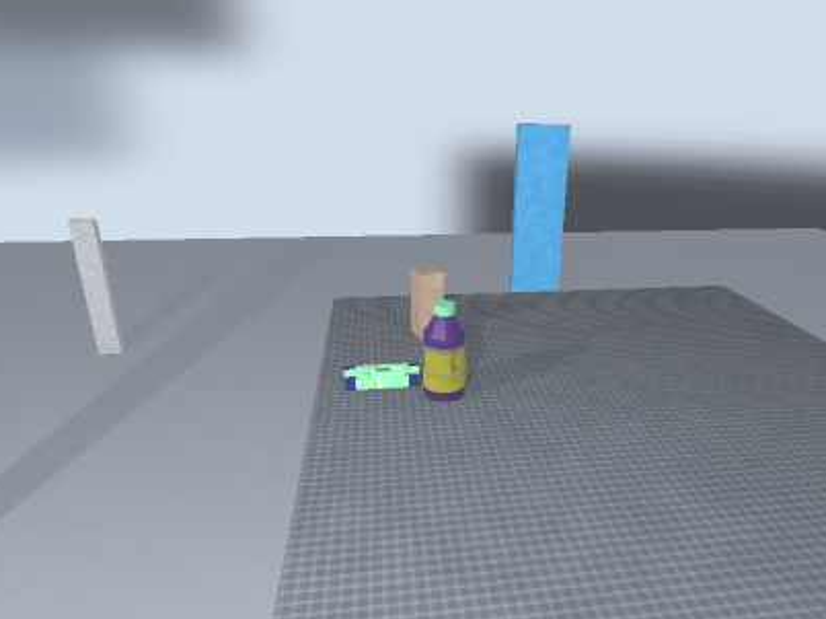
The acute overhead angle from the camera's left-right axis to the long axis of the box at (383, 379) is 4°.
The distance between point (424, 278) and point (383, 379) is 219 millimetres.
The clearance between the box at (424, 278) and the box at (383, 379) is 166 millimetres.
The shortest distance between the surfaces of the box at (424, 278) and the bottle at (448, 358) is 170 millimetres.
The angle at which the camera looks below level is 20°.
